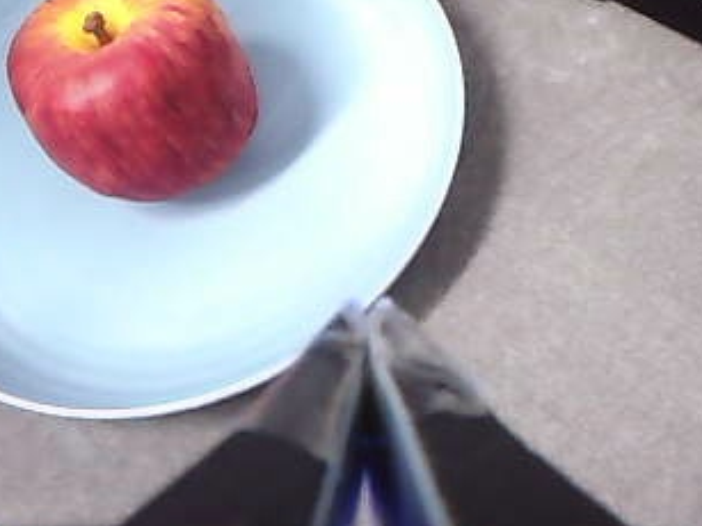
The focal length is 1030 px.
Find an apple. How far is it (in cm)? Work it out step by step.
Position in the image: (133, 92)
Edge pixels: (41, 146), (228, 22)
Apparent span = √((228 − 41)² + (146 − 22)²) = 224 px
Real span ≈ 6.7 cm
Depth = focal length × real span ÷ apparent span = 1030 × 6.7 ÷ 224 = 30.8 cm
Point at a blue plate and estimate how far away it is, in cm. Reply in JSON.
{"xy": [72, 300], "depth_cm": 33.1}
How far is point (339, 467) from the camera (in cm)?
9.7
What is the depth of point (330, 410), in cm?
10.1
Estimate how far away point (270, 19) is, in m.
0.380
